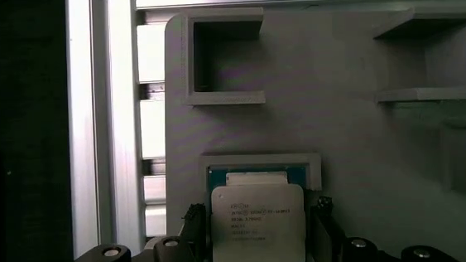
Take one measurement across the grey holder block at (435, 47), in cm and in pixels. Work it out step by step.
Real span ≈ 3.7 cm
Edge pixels: (434, 9), (438, 100)
Span in the image = √((438 - 434)² + (100 - 9)²) = 91 px
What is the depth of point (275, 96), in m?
0.17
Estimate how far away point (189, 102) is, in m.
0.13
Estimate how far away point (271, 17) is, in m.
0.17
